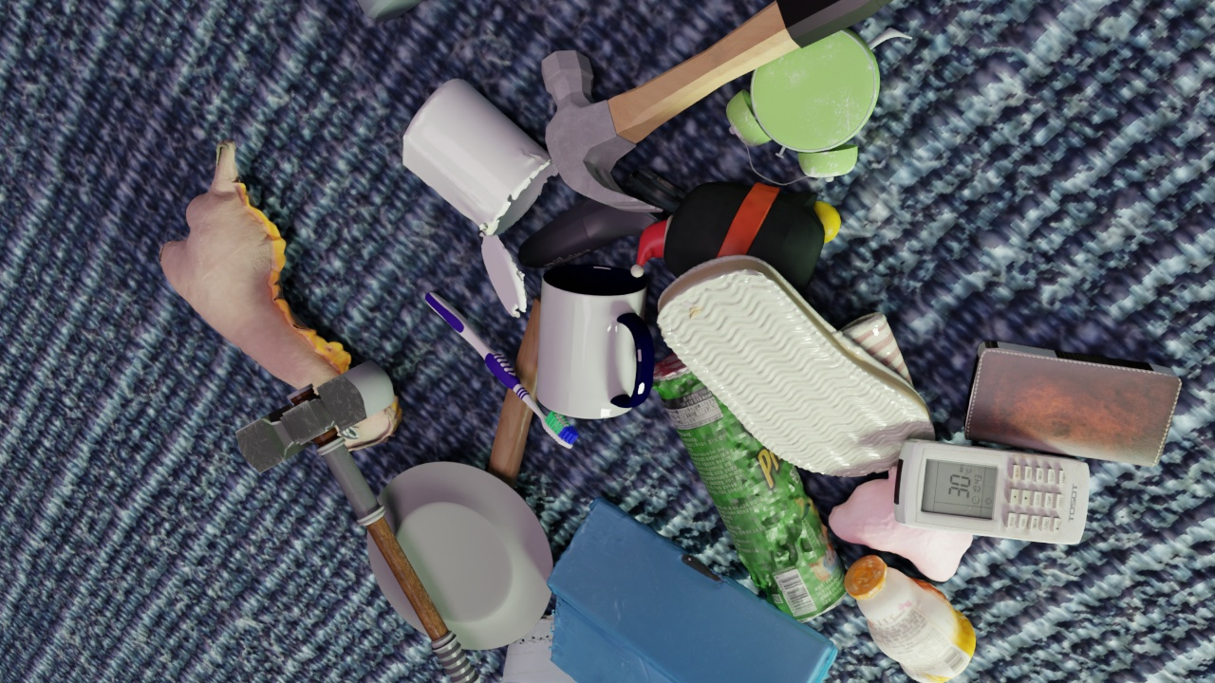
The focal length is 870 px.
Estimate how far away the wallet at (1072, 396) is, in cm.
59.8
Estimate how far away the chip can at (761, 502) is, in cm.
66.4
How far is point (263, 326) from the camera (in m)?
0.726
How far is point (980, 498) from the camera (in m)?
0.591
